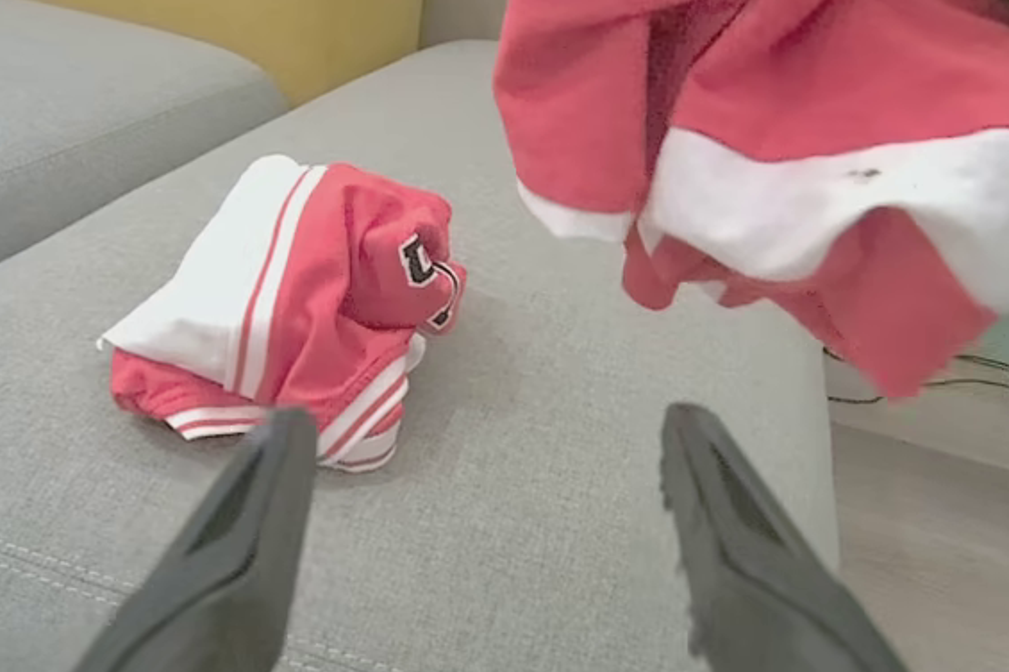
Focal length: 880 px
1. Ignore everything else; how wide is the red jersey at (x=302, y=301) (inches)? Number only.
5
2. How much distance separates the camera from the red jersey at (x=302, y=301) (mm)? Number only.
378
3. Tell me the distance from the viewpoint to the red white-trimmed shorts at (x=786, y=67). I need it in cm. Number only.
21
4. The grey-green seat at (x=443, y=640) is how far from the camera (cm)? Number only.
35
